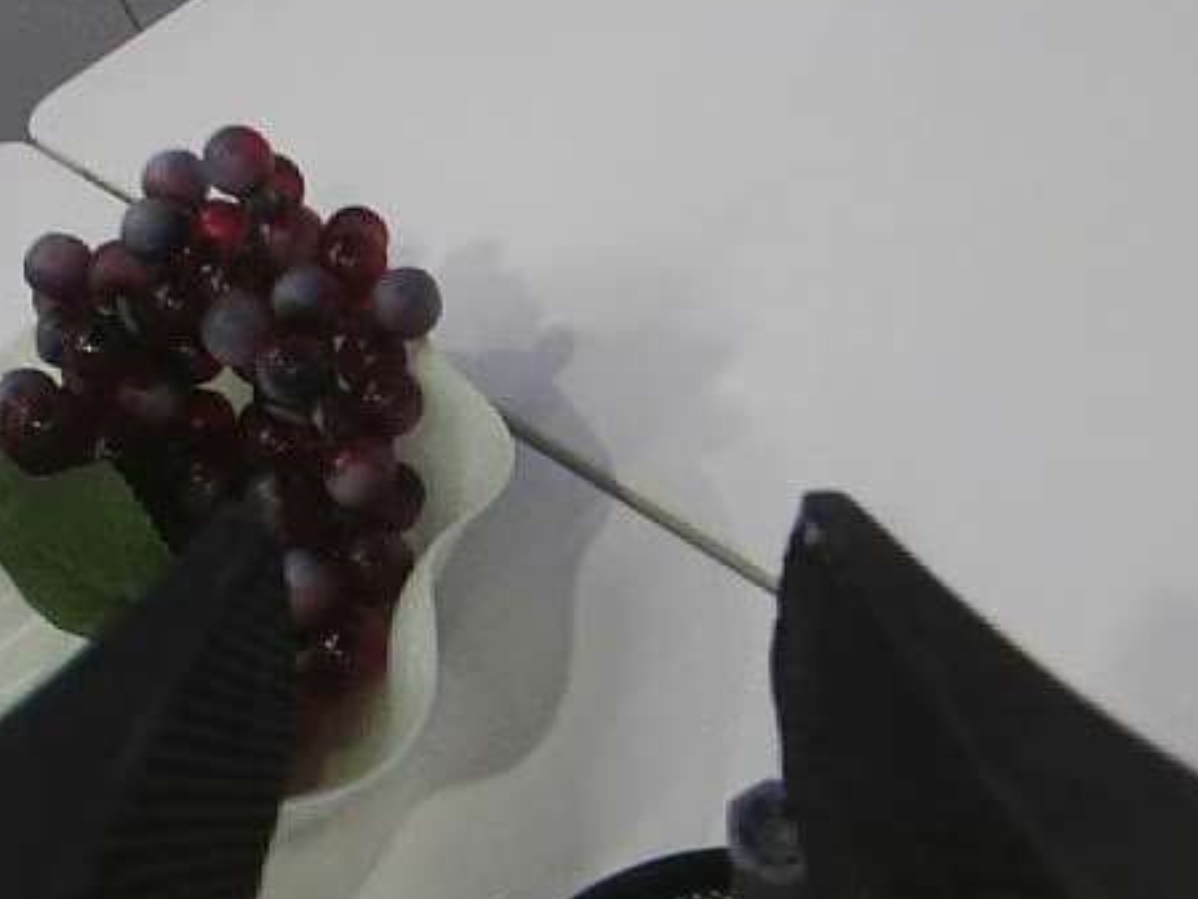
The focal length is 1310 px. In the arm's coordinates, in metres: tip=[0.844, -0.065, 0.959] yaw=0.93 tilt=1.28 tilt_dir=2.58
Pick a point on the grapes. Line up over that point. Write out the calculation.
Grapes: pixel (241, 340)
Going straight down, the gripper lands at: (669, 885)
Error right in the picture ≈ -0.100 m
Error up in the picture ≈ 0.161 m
Picture right, in the arm's axes = (cos(yaw), sin(yaw)) = (cos(0.93), sin(0.93)) = (0.598, 0.802)
Picture up, in the arm's axes = (-sin(yaw), cos(yaw)) = (-0.802, 0.598)
Move = error right × picture right + error up × picture up = -0.100 × (0.598, 0.802) + 0.161 × (-0.802, 0.598) = (-0.189, 0.016) m
Target = tip + move = (0.844, -0.065) + (-0.189, 0.016) = (0.655, -0.049) m
Length of the move = √((-0.189)² + 0.016²) = 0.190 m
Already lined up (within 0.02 m)? 0.190 ≥ 0.02, so no
